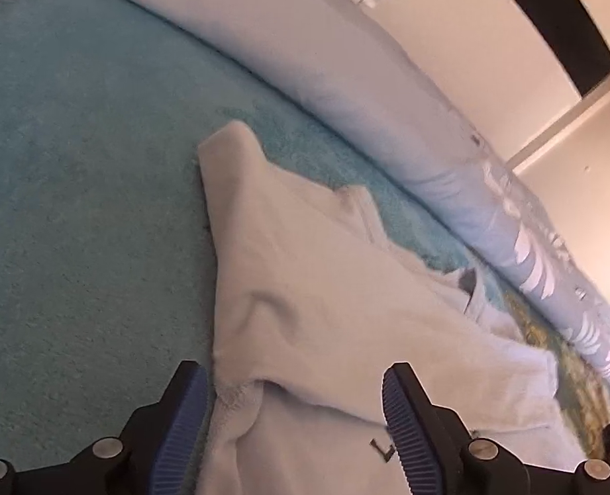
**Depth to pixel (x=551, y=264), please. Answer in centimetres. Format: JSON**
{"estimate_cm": 52.6}

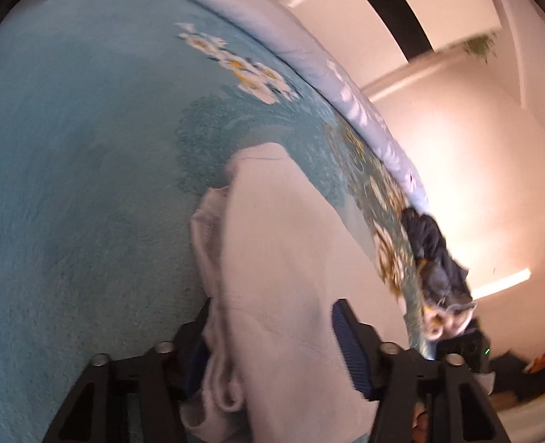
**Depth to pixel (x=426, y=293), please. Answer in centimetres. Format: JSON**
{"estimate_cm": 46.5}

